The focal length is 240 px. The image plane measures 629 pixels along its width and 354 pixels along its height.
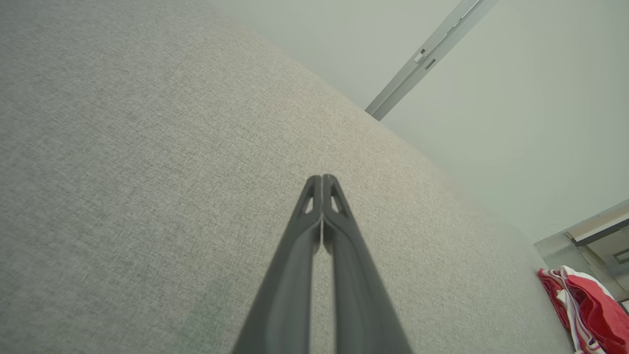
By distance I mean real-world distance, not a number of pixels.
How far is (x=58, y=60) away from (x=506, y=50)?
2.963ft

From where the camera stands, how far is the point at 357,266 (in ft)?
0.212

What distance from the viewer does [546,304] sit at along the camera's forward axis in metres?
0.386

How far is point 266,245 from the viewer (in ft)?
0.581

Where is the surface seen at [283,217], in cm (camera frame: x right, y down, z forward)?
(-2.7, 4.1, 19.8)

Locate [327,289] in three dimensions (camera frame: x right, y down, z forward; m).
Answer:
(0.009, 0.094, 0.182)

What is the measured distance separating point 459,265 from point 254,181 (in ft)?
0.891

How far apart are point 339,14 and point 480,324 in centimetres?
72.5

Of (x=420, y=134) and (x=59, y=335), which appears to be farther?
(x=420, y=134)

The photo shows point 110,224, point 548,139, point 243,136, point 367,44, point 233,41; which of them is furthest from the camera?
point 548,139

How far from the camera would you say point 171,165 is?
0.565ft

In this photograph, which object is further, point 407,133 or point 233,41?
point 407,133

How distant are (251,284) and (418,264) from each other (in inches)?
7.15

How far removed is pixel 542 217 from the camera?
0.963 meters

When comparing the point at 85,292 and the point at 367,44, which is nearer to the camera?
the point at 85,292

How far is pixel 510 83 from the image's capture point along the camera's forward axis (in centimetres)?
69.4

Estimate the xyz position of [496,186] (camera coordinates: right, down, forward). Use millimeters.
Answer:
(697, 74, 912)

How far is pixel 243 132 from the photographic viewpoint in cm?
22.8

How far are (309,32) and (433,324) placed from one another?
72.9cm

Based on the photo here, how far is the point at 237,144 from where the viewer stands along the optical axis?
8.48 inches

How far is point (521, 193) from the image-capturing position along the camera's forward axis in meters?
0.911

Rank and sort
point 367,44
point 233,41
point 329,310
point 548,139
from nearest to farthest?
point 329,310, point 233,41, point 367,44, point 548,139

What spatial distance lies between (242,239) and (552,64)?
3.039 ft
